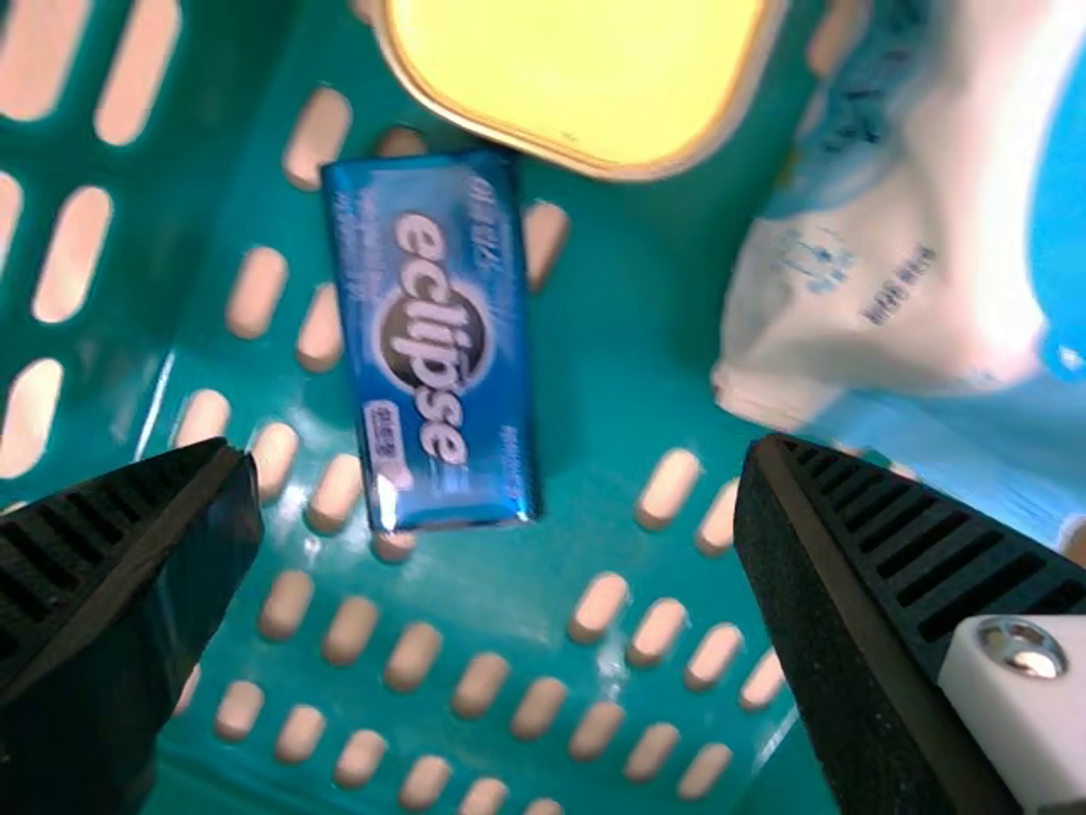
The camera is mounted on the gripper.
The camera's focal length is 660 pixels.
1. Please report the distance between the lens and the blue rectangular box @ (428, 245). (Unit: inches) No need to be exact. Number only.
5
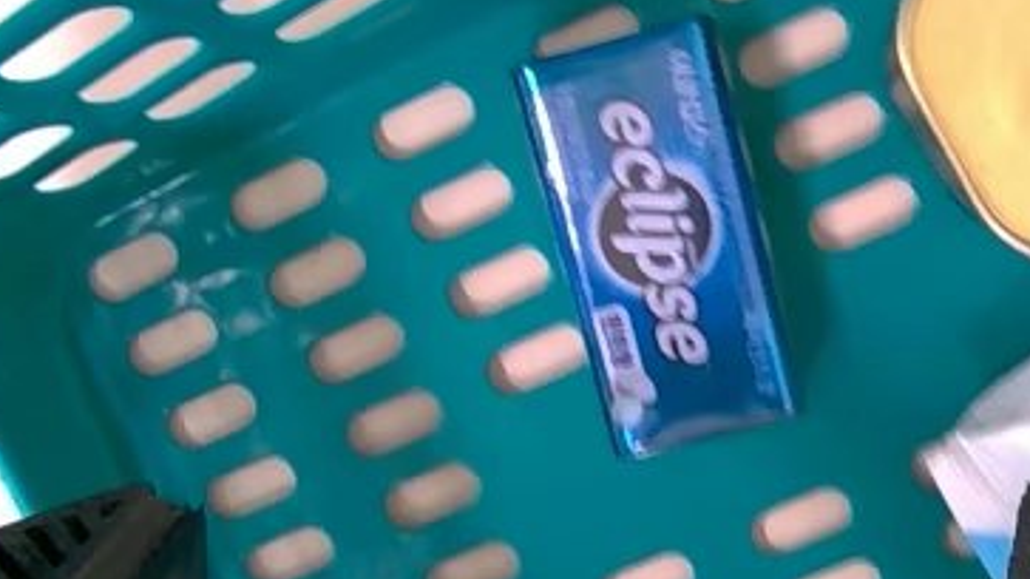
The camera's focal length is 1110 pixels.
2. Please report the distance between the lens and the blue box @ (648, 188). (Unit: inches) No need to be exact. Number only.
8
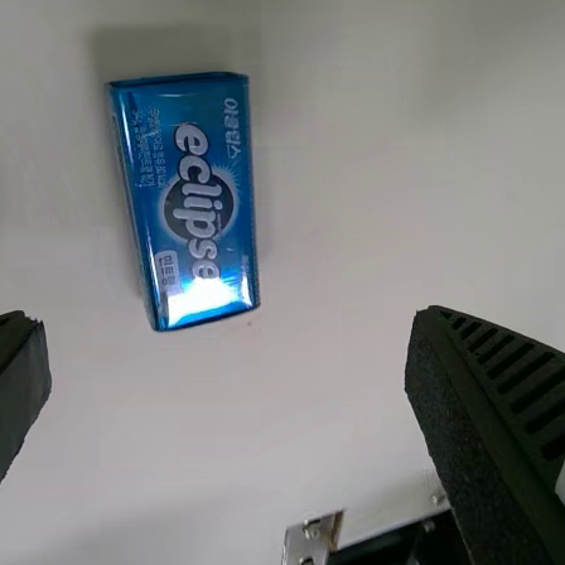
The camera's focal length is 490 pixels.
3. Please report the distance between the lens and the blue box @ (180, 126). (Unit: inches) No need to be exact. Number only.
5
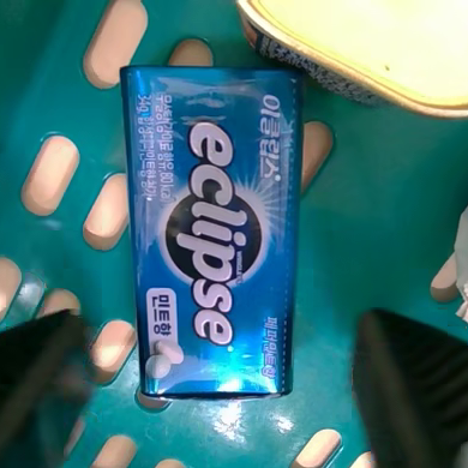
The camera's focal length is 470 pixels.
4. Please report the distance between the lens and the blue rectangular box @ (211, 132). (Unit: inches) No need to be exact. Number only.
4
